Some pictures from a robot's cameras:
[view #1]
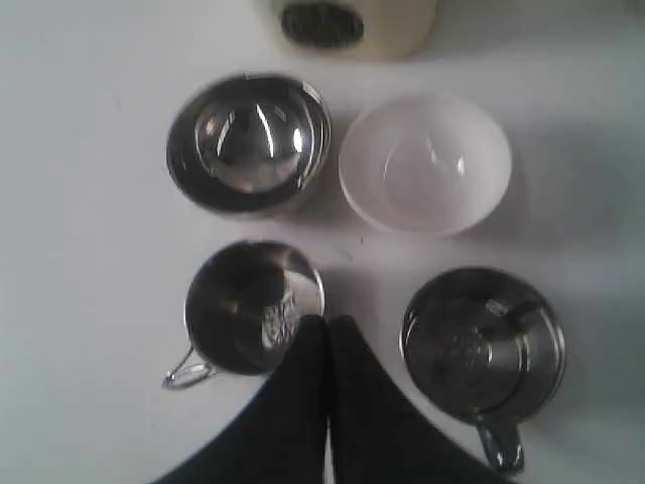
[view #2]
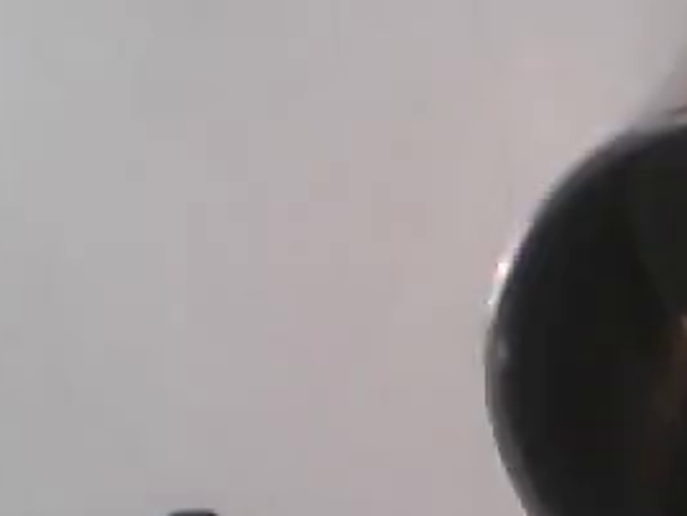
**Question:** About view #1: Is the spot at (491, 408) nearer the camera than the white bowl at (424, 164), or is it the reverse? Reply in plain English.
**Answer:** Between the spot at (491, 408) and the white bowl at (424, 164), the lens is nearest to the spot at (491, 408).

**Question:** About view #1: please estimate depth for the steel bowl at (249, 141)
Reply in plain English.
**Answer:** The distance between the lens and the steel bowl at (249, 141) is 360mm.

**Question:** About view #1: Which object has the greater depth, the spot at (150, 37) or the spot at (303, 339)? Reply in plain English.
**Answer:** Between the spot at (150, 37) and the spot at (303, 339), the one lying at greater depth is the spot at (150, 37).

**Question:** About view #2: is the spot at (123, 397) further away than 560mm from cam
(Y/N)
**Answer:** N

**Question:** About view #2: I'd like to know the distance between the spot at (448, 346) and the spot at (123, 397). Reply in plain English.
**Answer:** The vector from the spot at (448, 346) to the spot at (123, 397) has a length of 88mm.

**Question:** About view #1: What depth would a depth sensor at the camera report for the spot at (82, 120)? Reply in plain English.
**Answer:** The distance from the camera to the spot at (82, 120) comes out to 485mm.

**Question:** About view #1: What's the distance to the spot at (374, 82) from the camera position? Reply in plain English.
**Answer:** The spot at (374, 82) sits 452mm from the camera.

